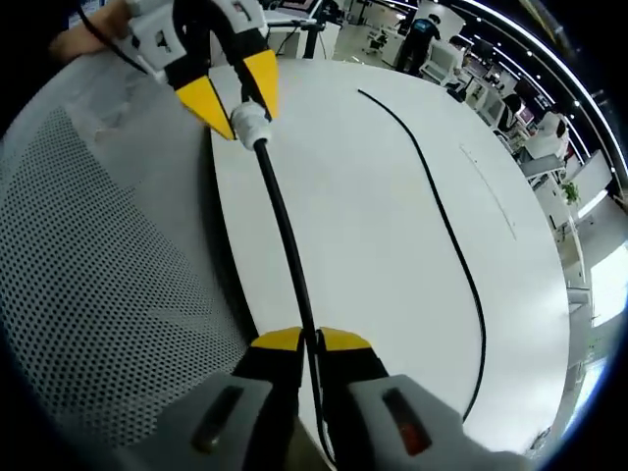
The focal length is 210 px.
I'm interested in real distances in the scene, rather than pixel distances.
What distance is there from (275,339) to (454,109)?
3.080 feet

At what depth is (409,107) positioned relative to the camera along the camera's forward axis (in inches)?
17.00

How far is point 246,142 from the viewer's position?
101mm

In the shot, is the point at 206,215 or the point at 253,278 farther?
the point at 206,215

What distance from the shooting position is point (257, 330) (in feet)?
0.581

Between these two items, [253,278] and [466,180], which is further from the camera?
[466,180]

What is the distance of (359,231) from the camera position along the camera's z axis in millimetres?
241

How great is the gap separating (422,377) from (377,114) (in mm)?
468

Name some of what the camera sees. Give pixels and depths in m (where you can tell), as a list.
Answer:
- gland (250, 122): 0.100 m
- cable (283, 226)

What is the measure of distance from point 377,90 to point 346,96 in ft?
0.444

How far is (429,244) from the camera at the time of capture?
0.835 feet

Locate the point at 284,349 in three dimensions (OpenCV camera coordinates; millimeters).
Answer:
(-13, 49, 81)

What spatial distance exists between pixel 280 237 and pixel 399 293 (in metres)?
0.149

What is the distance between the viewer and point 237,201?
0.228 metres

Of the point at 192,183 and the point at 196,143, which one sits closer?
the point at 192,183

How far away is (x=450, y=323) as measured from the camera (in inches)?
8.40

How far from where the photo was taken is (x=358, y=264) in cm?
22.4

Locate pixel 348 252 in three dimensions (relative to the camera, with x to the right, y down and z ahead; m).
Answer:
(0.038, 0.017, 0.227)
